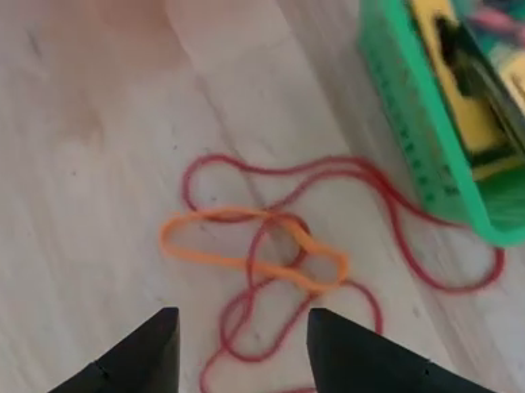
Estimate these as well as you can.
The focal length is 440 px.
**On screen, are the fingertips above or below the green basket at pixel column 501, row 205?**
below

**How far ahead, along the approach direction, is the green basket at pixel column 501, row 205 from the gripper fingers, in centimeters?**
around 3.6cm

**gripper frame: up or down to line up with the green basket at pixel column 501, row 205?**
up

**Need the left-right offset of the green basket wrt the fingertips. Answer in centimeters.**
right by 8.3cm

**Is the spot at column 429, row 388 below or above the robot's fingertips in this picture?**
below

